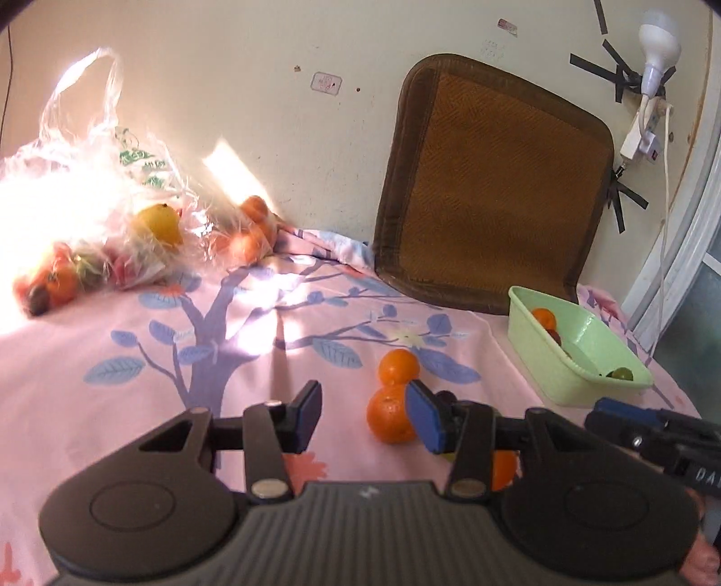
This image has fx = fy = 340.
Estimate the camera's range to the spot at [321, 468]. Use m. Along the camera's viewing axis, the spot at [321, 468] is 0.176 m out.
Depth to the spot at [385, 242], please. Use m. The picture puts the spot at [385, 242] at a depth of 0.450 m.
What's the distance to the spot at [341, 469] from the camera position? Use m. In camera coordinates, the spot at [341, 469] has a depth of 0.180 m.
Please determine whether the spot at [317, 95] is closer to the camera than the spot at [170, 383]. No
